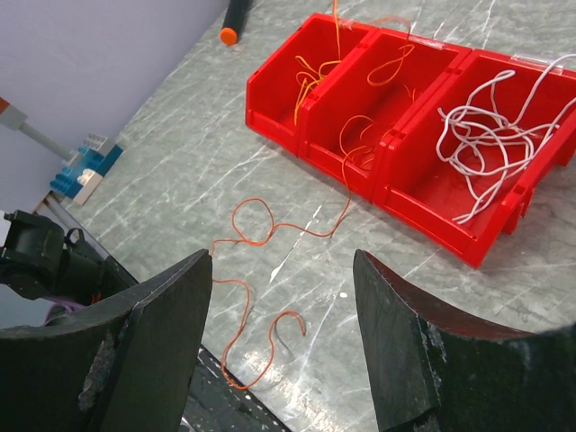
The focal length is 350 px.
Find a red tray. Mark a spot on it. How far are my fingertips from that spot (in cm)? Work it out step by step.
Where the fingertips would meet: at (282, 258), depth ≈ 14.9 cm
Red tray: at (405, 180), depth ≈ 37.0 cm
Forward = object depth - fingertip depth = 37.0 - 14.9 = 22.1 cm
Right of the fingertips ≈ 12.1 cm
Down from the fingertips ≈ -5.4 cm
Straight-line distance = sqrt(forward^2 + right^2 + down^2) = sqrt(22.1^2 + 12.1^2 + (-5.4)^2) = 25.8 cm
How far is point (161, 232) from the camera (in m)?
0.527
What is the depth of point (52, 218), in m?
0.668
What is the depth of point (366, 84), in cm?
44.0
